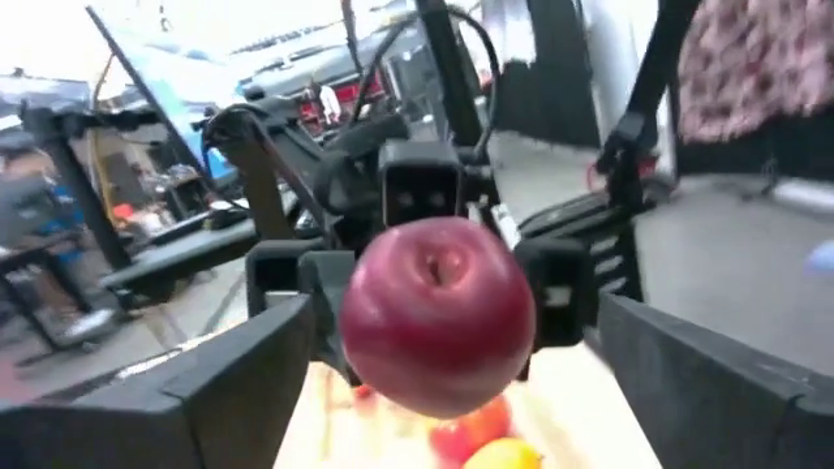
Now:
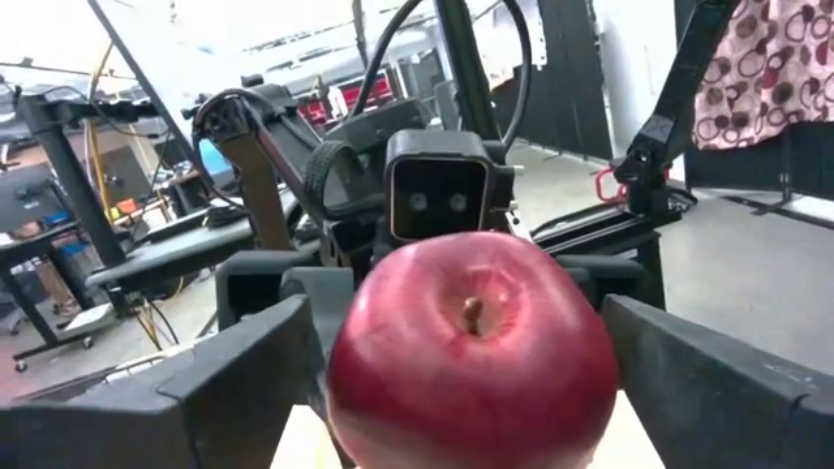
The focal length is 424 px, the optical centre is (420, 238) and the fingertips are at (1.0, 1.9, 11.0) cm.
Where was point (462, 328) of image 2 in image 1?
[430, 281]
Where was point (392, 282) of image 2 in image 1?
[383, 254]
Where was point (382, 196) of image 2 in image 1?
[375, 195]
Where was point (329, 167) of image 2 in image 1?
[332, 174]
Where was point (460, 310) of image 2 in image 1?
[428, 268]
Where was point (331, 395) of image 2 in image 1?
[342, 336]
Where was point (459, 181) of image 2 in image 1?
[437, 182]
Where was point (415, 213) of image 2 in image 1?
[403, 208]
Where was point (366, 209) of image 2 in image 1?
[363, 206]
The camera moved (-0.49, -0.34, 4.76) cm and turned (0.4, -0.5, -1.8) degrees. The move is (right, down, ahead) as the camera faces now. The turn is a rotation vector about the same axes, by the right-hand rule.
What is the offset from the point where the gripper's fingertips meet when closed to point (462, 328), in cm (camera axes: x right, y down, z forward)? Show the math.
In image 1: (430, 281)
Lens distortion: small
With the camera's turn undone = (430, 281) rotated by (-0.4, 0.5, 1.8) degrees = (432, 284)
Disparity in y = 284 - 328 = -44 px
Pixels from centre = 284 - 238 = 46 px
Depth = (focal length · move down - pixels from centre · move ahead) / disparity = (424 · (-0.34) - 46 · 4.76) / (-44) = (-144.16 - 218.96) / (-44) = -363.12 / (-44) = 8.3 cm
Right of the camera = (x - centre x) · depth / focal length = (462 - 420) · 8.3 / 424 = 0.8 cm
Down from the camera = (y - centre y) · depth / focal length = (328 - 238) · 8.3 / 424 = 1.8 cm
From the fingertips = (right, down, depth) - fingertips = (0.8, 1.8, 8.3) - (1.0, 1.9, 11.0) = (-0.2, -0.1, -2.7) cm
Is that point where the fingertips would close? maybe
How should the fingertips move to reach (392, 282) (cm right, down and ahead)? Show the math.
In image 1: (383, 254)
Lens distortion: small
With the camera's turn undone = (383, 254) rotated by (-0.4, 0.5, 1.8) degrees = (386, 256)
Disparity in y = 256 - 282 = -26 px
Pixels from centre = 256 - 238 = 18 px
Depth = (focal length · move down - pixels from centre · move ahead) / disparity = (424 · (-0.34) - 18 · 4.76) / (-26) = (-144.16 - 85.68) / (-26) = -229.84 / (-26) = 8.8 cm
Right of the camera = (x - centre x) · depth / focal length = (392 - 420) · 8.8 / 424 = -0.6 cm
Down from the camera = (y - centre y) · depth / focal length = (282 - 238) · 8.8 / 424 = 0.9 cm
From the fingertips = (right, down, depth) - fingertips = (-0.6, 0.9, 8.8) - (1.0, 1.9, 11.0) = (-1.6, -1.0, -2.2) cm
Is that point where the fingertips would close? maybe
